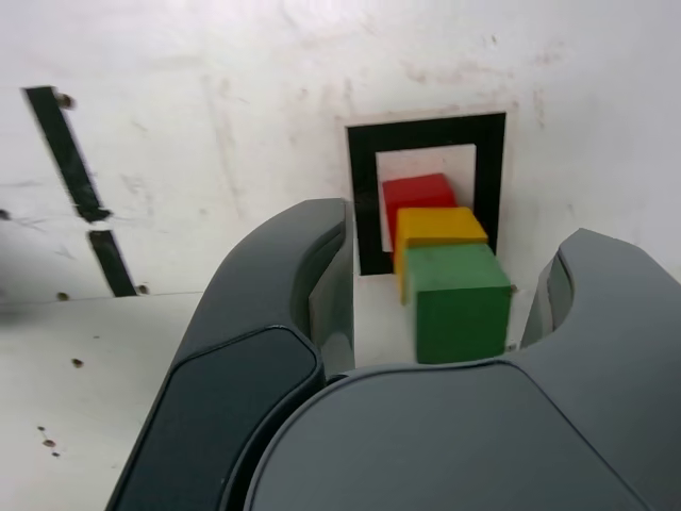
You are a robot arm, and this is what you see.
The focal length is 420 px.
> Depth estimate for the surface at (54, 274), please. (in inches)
12.2in.
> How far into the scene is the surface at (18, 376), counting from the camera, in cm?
Roughly 36.2cm.
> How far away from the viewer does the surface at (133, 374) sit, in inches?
It's about 14.1in away.
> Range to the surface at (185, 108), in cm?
I'd estimate 25.2cm.
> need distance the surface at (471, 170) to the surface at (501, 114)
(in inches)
Roughly 1.5in.
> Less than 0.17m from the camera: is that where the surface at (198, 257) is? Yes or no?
no
